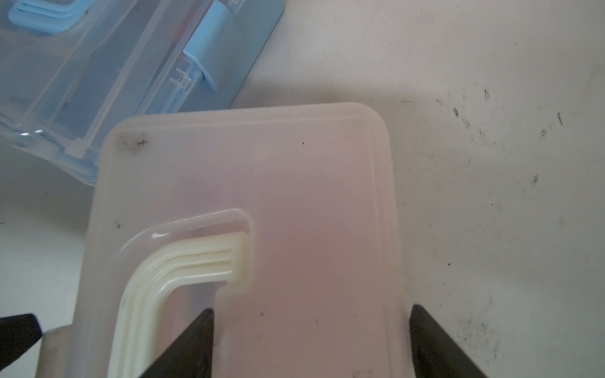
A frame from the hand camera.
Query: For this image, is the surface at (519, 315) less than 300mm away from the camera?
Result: Yes
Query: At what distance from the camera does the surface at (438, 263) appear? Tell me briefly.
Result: From the lens, the surface at (438, 263) is about 21.0cm away.
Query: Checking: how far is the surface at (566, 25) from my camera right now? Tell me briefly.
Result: Along the camera's viewing axis, the surface at (566, 25) is 25.6cm out.
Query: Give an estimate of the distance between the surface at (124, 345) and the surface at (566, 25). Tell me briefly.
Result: The surface at (124, 345) and the surface at (566, 25) sit about 45.8cm from each other.
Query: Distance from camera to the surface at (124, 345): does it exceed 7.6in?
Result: No
